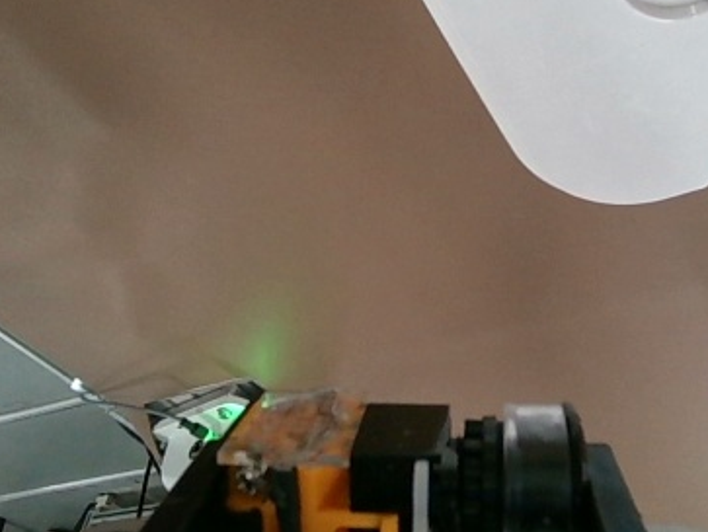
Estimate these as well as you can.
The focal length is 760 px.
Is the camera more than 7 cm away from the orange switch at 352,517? yes
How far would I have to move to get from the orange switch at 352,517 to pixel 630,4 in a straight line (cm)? 23.7 cm
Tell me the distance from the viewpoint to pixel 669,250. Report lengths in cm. 59.9 cm
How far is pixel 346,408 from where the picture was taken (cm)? 15.2 cm
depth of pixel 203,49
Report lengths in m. 0.520 m
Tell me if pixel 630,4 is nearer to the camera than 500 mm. yes
